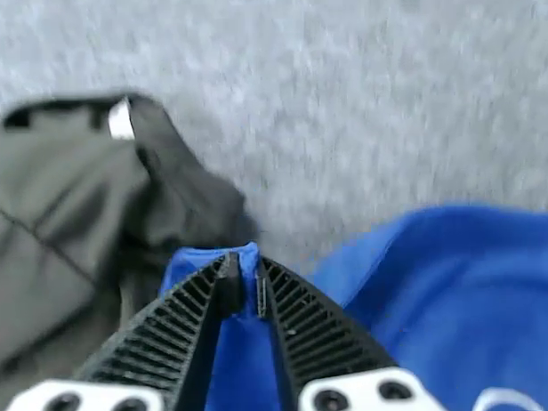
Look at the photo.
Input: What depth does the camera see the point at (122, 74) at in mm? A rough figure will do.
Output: 204 millimeters
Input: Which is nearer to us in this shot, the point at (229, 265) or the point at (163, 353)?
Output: the point at (163, 353)
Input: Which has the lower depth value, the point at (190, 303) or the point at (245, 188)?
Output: the point at (190, 303)
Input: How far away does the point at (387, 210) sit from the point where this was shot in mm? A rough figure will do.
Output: 183 millimeters
